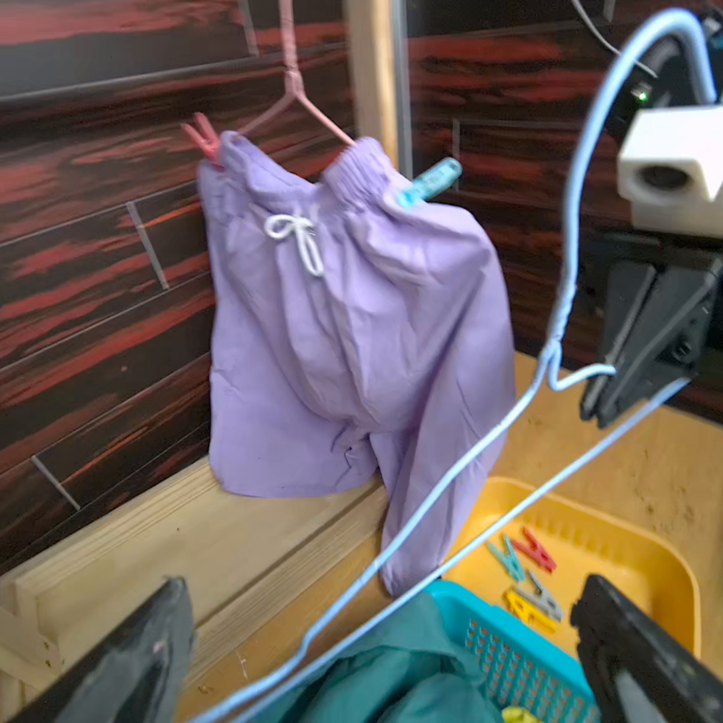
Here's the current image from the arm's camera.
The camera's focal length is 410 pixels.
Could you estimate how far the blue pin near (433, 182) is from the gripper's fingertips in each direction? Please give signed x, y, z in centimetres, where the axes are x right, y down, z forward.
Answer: 4.5, -18.9, 23.0
